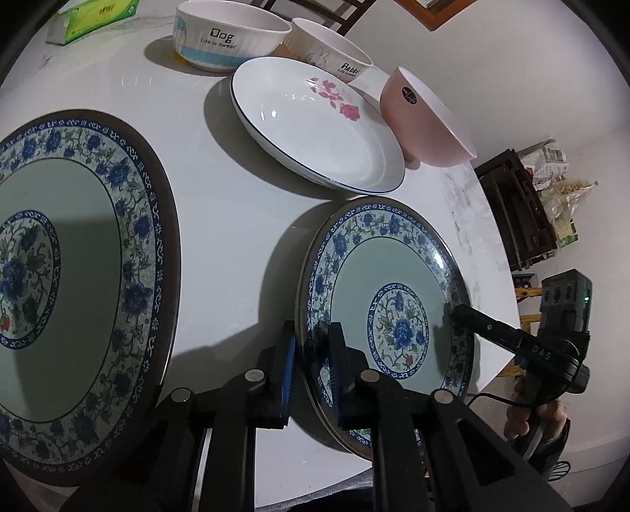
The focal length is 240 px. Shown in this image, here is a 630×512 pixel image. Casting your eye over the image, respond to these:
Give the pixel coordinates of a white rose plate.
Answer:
[315, 122]

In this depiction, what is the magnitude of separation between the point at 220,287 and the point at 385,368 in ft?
0.382

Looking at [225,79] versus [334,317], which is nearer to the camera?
[334,317]

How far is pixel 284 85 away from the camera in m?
0.184

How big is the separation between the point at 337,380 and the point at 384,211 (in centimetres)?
13.3

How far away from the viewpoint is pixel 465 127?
1.266 meters

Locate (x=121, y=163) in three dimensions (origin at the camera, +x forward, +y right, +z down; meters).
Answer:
(0.086, -0.098, -0.053)

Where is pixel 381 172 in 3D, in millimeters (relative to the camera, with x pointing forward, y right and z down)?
(206, 63, -89)

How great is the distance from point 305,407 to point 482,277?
1.135 feet

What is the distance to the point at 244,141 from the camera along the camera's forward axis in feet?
0.500

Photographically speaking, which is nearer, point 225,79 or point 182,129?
point 182,129

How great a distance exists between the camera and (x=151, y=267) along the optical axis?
3.36 inches

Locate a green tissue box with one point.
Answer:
(94, 19)

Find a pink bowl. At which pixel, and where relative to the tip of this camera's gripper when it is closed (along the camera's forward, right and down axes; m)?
[425, 122], offset (0.065, 0.115, -0.184)

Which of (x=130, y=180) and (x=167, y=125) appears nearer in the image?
(x=130, y=180)

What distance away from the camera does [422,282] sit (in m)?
0.192

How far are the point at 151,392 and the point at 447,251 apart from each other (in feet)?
0.803

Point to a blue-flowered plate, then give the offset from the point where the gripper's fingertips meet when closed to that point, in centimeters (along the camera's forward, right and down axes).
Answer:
(393, 284), offset (4.3, 6.0, -2.3)

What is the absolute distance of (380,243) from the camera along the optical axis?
0.172m

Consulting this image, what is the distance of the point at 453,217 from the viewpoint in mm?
309

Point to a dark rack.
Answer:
(519,212)

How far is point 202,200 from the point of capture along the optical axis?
4.87 inches
